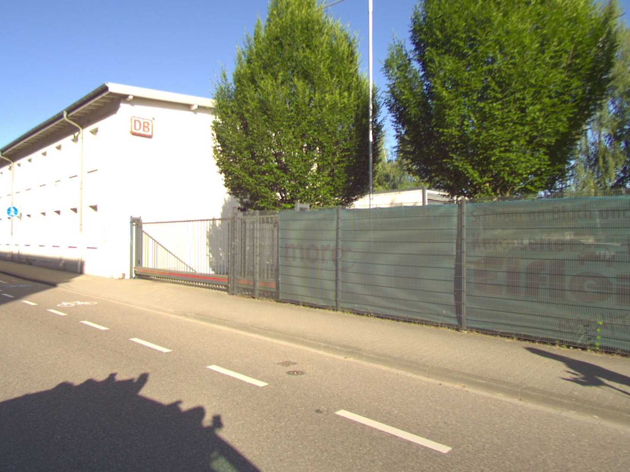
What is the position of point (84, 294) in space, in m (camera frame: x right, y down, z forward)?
(-6.73, 1.68, 12.24)

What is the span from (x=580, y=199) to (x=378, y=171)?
18.3 ft

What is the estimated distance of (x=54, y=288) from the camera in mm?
13925

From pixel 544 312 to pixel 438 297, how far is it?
1559 mm

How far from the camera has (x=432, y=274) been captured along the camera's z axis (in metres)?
7.35

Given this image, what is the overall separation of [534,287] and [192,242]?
13.7 m

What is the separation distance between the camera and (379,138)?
10.8 metres

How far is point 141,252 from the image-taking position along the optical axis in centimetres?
1569

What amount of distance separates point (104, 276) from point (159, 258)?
207 cm

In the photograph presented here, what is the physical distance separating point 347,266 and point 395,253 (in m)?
1.09

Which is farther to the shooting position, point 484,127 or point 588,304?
point 484,127

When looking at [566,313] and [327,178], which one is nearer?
[566,313]

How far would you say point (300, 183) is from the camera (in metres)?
9.97

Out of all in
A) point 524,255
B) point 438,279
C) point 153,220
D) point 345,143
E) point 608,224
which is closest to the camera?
point 608,224

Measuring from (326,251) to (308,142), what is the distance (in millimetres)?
3037

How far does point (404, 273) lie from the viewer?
773 centimetres

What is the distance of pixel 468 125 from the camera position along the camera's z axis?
7.19m

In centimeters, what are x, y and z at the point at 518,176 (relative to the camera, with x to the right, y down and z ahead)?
(330, -94, 723)

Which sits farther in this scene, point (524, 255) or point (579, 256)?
point (524, 255)

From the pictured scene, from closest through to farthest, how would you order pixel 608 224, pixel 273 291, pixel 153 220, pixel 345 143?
pixel 608 224
pixel 273 291
pixel 345 143
pixel 153 220

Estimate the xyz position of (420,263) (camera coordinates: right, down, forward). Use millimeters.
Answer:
(1797, 458, 7562)

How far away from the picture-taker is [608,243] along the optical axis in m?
5.83

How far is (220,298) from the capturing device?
10669mm
